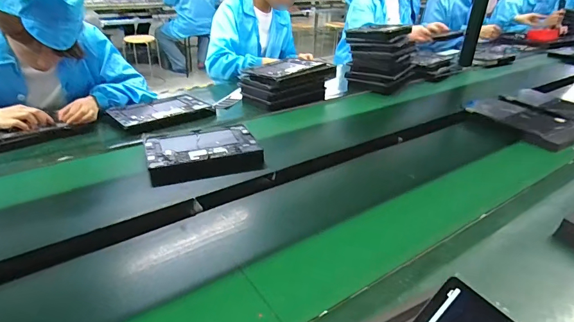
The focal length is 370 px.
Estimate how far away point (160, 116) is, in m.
1.072
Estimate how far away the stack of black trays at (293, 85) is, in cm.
122.9
